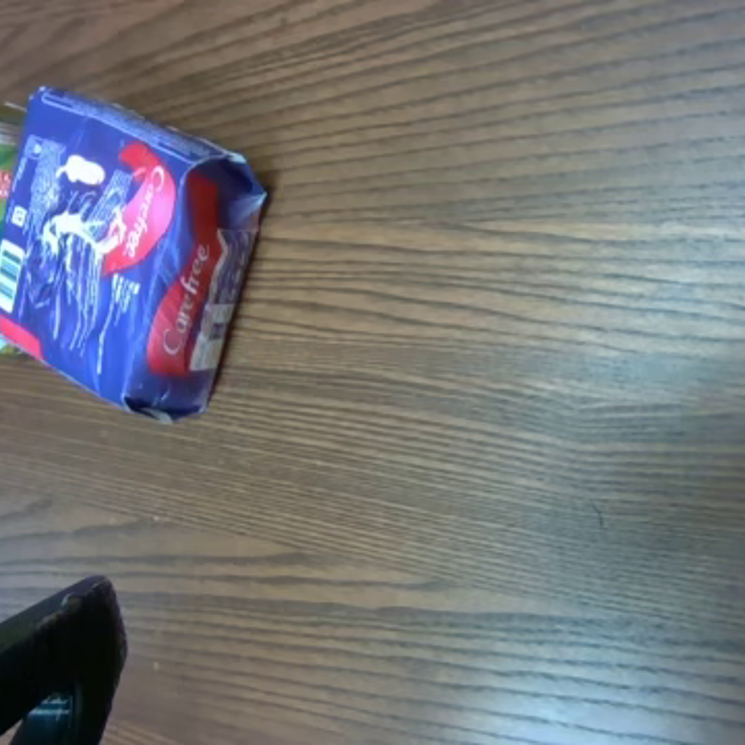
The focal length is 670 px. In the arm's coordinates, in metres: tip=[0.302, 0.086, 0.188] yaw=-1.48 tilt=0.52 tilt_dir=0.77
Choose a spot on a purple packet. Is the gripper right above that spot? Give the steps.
Purple packet: at (133, 203)
Going straight down, the gripper lands at: (607, 440)
Offset right in the image ≈ -0.198 m
Offset up in the image ≈ 0.101 m
Image right, in the arm's axes = (cos(yaw), sin(yaw)) = (cos(-1.48), sin(-1.48)) = (0.091, -0.996)
Image up, in the arm's axes = (-sin(yaw), cos(yaw)) = (0.996, 0.091)
Move = offset right × image right + offset up × image up = -0.198 × (0.091, -0.996) + 0.101 × (0.996, 0.091) = (0.083, 0.206) m
Goal = tip + move = (0.302, 0.086) + (0.083, 0.206) = (0.385, 0.292) m
Length of the move = √(0.083² + 0.206²) = 0.222 m
Lined up (within 0.02 m)? 0.222 ≥ 0.02, so no
